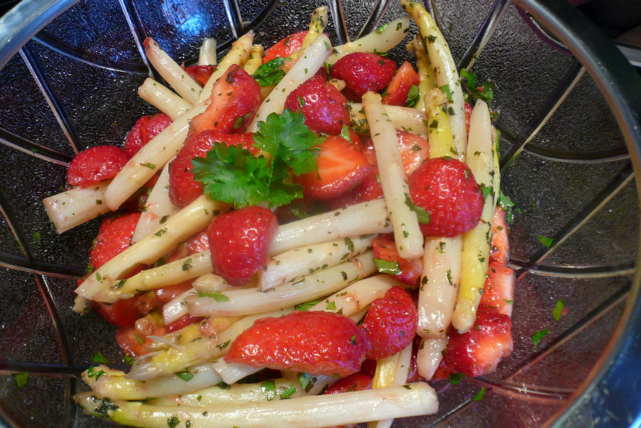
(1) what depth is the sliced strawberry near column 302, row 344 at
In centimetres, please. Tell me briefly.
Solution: Measured from the camera, the sliced strawberry near column 302, row 344 is 19.0cm away.
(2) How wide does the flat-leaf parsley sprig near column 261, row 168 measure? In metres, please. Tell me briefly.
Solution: The real width of the flat-leaf parsley sprig near column 261, row 168 is roughly 0.033m.
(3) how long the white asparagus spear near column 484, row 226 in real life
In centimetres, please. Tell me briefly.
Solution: The longest measurement of the white asparagus spear near column 484, row 226 is around 9.4cm.
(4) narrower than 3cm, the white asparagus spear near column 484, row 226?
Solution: Yes
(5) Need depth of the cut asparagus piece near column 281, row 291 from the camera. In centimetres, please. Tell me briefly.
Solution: Along the camera's viewing axis, the cut asparagus piece near column 281, row 291 is 20.5cm out.
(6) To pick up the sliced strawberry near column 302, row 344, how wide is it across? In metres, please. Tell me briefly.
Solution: The true width of the sliced strawberry near column 302, row 344 is 0.022m.
